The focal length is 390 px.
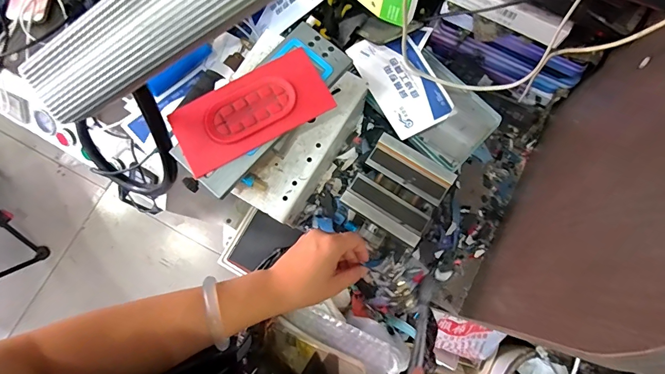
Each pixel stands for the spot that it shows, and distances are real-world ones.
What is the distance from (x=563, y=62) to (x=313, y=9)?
1.038 ft

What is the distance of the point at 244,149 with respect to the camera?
40.0 centimetres

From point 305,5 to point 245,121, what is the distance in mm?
222

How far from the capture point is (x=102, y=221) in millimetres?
1315

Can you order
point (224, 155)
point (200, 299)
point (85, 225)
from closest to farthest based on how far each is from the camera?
point (200, 299)
point (224, 155)
point (85, 225)

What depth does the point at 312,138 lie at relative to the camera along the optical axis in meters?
0.45

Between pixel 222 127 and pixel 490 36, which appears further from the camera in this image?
pixel 490 36

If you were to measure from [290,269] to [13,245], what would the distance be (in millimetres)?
1257

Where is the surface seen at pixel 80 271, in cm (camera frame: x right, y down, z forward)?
(-80.7, 26.9, 125.8)

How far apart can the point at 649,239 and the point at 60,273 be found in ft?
4.86

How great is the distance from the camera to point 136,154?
589 mm

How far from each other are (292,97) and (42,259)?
1260mm

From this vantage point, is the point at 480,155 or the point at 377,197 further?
the point at 480,155

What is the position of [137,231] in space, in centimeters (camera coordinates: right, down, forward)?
(-64.2, 14.5, 129.2)

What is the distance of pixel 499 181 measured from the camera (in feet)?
1.73

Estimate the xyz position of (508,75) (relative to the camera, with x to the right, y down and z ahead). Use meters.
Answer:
(0.230, -0.146, 0.514)

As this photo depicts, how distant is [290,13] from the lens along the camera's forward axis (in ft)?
1.78

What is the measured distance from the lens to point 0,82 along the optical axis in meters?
0.61

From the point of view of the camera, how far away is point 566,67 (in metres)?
0.46

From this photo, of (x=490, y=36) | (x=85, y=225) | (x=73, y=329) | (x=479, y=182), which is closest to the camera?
(x=73, y=329)

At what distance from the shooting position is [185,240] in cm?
130.7

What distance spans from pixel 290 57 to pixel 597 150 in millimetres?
312
